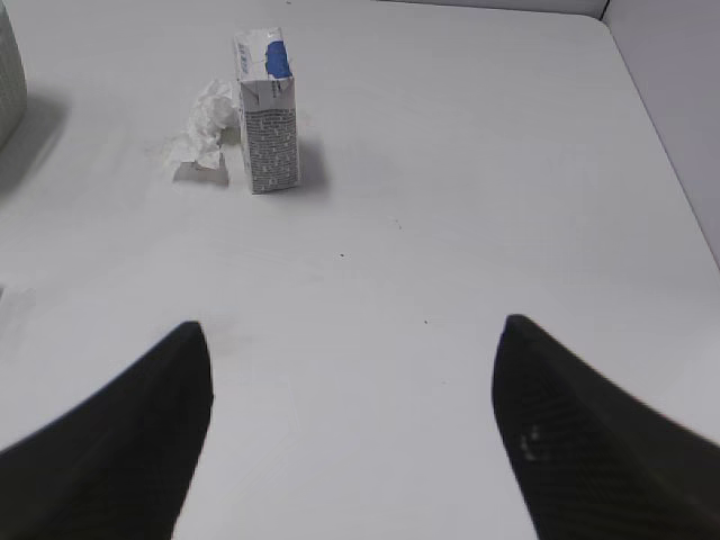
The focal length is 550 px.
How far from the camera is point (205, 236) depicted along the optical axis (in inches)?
15.83

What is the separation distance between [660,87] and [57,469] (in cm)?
55.9

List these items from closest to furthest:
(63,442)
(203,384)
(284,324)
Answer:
1. (63,442)
2. (203,384)
3. (284,324)

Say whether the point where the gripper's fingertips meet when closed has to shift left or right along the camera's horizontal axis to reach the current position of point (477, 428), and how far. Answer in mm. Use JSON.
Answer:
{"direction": "right", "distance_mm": 69}

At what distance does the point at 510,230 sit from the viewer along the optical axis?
42.3 cm

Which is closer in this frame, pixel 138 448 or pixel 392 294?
pixel 138 448

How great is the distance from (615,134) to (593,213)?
0.349ft

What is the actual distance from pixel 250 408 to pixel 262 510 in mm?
56

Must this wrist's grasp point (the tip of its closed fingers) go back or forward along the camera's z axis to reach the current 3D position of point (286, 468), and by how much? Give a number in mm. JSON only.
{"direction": "forward", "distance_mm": 185}

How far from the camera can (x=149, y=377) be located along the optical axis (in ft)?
0.304

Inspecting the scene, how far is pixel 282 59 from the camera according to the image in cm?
37.0

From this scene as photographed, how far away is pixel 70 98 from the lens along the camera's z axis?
489mm

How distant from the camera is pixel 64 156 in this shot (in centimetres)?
44.5

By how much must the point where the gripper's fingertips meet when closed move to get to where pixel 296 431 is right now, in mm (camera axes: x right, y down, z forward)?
(-37, 79, 198)

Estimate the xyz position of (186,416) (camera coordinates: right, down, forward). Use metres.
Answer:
(-0.033, 0.031, 0.104)

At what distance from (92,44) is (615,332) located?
529mm

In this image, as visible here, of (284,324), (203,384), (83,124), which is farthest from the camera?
(83,124)

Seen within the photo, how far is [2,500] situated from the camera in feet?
0.204

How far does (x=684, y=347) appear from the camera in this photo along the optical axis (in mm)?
368

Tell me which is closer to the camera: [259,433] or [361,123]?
[259,433]

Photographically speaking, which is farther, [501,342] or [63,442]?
[501,342]

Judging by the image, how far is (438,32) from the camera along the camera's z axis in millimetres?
587

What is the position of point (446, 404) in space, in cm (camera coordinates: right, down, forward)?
(5.0, 9.3, 33.4)

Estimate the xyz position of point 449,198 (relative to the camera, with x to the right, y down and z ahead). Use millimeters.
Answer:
(69, -41, 439)

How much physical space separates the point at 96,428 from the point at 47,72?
1.748ft

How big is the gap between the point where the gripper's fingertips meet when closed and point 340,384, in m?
0.224

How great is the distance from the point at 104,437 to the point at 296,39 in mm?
545
